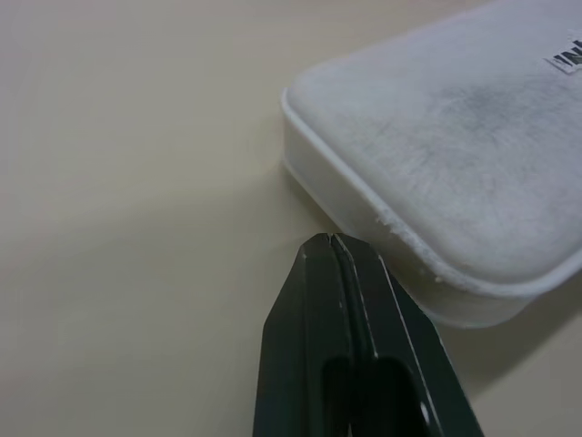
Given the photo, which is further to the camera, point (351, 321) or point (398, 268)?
point (398, 268)

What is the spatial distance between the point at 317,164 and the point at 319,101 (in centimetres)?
1.7

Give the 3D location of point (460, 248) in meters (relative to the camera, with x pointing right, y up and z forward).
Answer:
(0.035, -0.006, 0.073)

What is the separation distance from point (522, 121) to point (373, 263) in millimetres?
60

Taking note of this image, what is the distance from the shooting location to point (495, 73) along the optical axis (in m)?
0.104

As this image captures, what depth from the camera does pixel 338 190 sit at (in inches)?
3.73

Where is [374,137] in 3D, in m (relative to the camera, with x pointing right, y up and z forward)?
(0.021, 0.021, 0.089)

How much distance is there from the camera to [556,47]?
0.369ft

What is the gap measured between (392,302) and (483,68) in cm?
8.2

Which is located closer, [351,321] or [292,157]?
[351,321]

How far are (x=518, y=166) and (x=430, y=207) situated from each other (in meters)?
0.027

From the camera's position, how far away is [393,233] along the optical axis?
0.080m

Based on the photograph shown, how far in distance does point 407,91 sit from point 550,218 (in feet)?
0.157

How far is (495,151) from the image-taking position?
3.41 inches

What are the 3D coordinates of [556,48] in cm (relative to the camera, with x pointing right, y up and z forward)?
(8.4, 5.4, 11.2)

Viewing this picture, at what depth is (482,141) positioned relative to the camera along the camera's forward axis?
0.290 feet

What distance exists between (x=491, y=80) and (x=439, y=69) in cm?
1.5

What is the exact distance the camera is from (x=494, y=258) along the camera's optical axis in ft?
0.234

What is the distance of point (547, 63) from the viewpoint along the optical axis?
0.353 feet

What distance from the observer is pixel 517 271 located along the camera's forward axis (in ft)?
0.233
